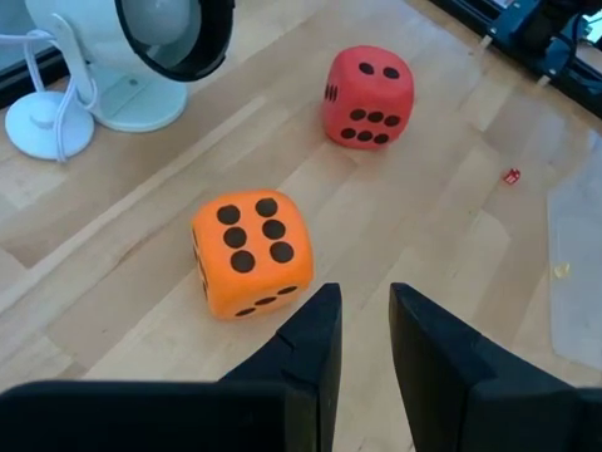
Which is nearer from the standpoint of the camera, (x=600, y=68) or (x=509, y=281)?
(x=509, y=281)

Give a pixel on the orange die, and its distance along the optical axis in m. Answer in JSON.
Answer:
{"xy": [252, 255], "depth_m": 0.311}

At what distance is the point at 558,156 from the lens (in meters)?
0.53

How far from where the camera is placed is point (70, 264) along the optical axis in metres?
0.35

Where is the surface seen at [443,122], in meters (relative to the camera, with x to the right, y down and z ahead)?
(0.184, -0.133, 0.515)

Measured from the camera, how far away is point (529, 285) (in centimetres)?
43.2

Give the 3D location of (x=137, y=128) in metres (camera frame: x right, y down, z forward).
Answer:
(-0.166, -0.099, 0.422)

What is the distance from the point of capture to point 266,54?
0.50 meters

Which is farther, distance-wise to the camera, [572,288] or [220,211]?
[572,288]

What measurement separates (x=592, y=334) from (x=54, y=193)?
1.763ft

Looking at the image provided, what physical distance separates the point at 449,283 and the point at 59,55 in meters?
0.48

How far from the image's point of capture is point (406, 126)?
0.50 m

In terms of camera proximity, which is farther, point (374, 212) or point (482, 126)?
point (482, 126)

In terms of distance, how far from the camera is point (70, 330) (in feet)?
1.07

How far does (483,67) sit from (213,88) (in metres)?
0.40

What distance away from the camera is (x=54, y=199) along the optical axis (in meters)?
0.37

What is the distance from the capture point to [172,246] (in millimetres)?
372

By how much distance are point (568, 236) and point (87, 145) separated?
0.54 meters
